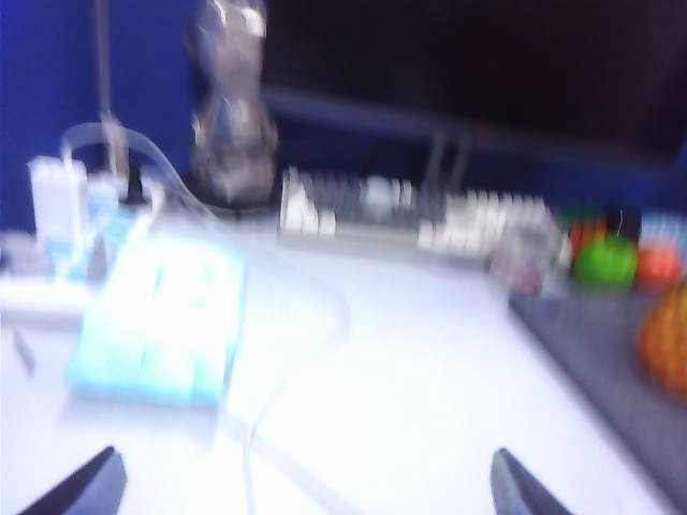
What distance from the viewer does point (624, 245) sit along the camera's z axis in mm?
710

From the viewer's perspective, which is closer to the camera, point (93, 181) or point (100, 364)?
point (100, 364)

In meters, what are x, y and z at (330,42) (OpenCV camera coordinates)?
(-0.027, -0.264, 0.596)

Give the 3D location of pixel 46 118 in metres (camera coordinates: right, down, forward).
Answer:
(-0.359, -0.165, 0.574)

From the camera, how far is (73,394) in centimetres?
39.1

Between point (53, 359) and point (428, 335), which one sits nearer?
point (53, 359)

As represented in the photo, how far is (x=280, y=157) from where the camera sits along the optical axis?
797mm

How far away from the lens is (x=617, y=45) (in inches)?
25.40

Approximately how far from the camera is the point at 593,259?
70.2cm

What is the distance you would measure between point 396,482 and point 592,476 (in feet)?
0.573

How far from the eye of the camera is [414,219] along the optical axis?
0.732 m

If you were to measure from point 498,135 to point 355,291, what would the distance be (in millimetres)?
304

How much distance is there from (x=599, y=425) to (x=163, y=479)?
39.3 centimetres

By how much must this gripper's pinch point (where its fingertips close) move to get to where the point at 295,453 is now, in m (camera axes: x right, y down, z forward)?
(-0.035, 0.114, 0.287)

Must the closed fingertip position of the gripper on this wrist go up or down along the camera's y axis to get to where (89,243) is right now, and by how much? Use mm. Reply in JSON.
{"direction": "up", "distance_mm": 55}

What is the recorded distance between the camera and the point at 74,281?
45.3cm

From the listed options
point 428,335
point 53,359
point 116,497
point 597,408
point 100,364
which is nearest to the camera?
point 116,497

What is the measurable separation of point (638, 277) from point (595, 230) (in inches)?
3.60

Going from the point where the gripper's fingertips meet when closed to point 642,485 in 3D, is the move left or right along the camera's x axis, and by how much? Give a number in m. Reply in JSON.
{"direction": "right", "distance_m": 0.257}

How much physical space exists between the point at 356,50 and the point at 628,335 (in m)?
0.479

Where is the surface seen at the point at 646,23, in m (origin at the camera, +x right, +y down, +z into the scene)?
(0.383, -0.307, 0.634)

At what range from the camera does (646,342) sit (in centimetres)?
53.1

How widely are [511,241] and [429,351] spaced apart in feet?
0.729

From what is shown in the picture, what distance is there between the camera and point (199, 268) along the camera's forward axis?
490 mm

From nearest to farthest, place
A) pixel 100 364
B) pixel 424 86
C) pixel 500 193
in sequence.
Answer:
pixel 100 364, pixel 424 86, pixel 500 193

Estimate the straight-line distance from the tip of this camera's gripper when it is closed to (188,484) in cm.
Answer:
29.5

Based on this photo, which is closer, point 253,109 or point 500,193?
point 253,109
